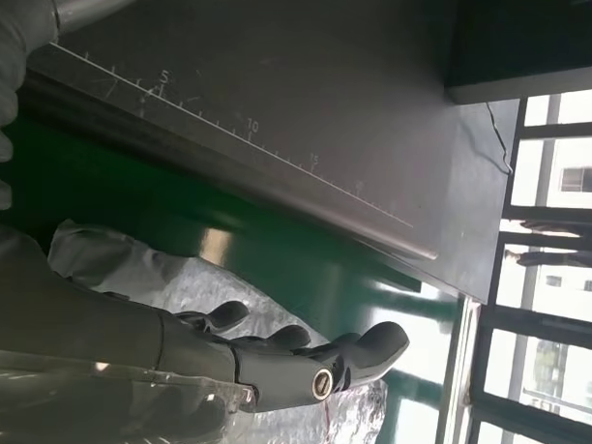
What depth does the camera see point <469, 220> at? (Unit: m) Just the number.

0.49

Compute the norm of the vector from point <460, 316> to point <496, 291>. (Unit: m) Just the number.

2.24

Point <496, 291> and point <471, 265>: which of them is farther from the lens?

point <496, 291>

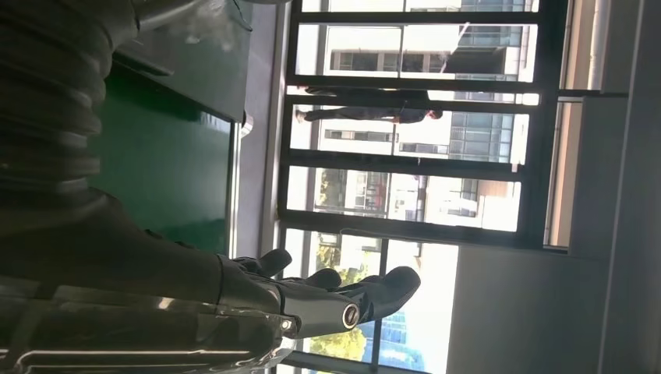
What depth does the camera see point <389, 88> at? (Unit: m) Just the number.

2.82

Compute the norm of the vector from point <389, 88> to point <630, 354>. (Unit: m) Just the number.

2.44

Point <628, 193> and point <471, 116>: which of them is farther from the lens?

point <471, 116>

